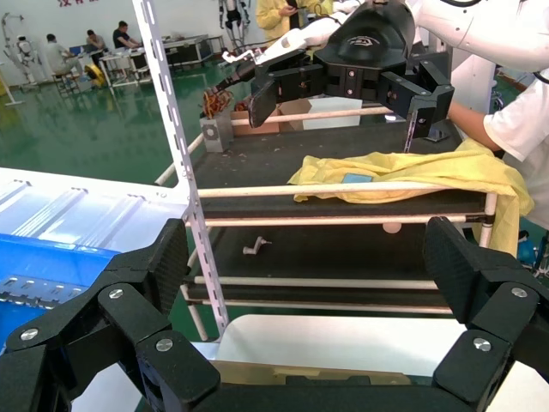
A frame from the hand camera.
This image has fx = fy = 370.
<question>Tell me the distance from the viewpoint to point [55, 251]. [centimeters] Number only.</question>
<answer>46</answer>
<question>At what distance from the camera does point [141, 283] appear, in centimeters? Number only.</question>
<answer>11</answer>
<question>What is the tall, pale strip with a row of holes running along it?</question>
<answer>It is a perforated metal upright post, like those used for shelving.</answer>
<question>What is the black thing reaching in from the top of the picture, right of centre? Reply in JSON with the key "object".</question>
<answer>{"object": "robot gripper"}</answer>
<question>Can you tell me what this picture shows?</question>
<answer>A robot gripper's view of a workshop with a green floor, where a white robot arm with a black gripper hangs over a tiered rack draped with yellow fabric, and people sit at desks in the background.</answer>
<question>What's the depth to the yellow cloth at [407, 172], in centimeters? Number only.</question>
<answer>115</answer>
<question>what's the real distance point [39, 260] to the yellow cloth at [407, 172]
[centimeters] Number only.</question>
<answer>99</answer>
